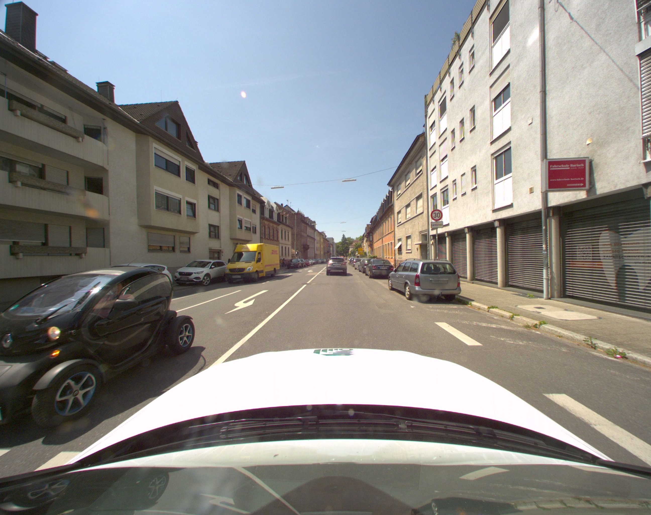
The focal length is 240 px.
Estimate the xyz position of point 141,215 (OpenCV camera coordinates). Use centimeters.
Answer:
(-1188, -251, 1533)

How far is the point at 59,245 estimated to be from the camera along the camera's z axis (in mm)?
12072

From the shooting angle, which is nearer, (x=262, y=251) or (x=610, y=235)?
(x=610, y=235)

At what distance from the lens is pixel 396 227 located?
28.2 meters

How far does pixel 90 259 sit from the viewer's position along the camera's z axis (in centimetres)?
1217

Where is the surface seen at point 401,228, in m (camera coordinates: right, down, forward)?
(7.57, -2.86, 25.63)

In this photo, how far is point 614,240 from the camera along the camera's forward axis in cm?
597

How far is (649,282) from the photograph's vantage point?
503 cm

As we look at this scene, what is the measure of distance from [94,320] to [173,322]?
1.37m

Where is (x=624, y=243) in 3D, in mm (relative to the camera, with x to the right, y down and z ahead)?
(6971, -299, 5772)

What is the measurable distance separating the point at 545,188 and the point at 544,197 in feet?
5.50

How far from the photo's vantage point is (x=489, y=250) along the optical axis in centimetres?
1106

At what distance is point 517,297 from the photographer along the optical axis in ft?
25.2

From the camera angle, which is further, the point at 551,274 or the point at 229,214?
the point at 229,214

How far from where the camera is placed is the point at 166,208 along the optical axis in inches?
676

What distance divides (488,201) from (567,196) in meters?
3.75

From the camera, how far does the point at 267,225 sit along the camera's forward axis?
127ft

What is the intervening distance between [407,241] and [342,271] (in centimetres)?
798

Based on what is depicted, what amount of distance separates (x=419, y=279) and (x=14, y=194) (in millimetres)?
15595

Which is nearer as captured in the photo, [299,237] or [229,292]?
[229,292]

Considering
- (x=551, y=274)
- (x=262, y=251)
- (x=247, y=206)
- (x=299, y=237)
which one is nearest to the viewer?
(x=551, y=274)

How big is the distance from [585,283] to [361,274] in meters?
15.0

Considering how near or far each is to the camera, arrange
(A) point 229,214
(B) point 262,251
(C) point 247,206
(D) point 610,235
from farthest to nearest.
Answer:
(C) point 247,206 > (A) point 229,214 > (B) point 262,251 > (D) point 610,235
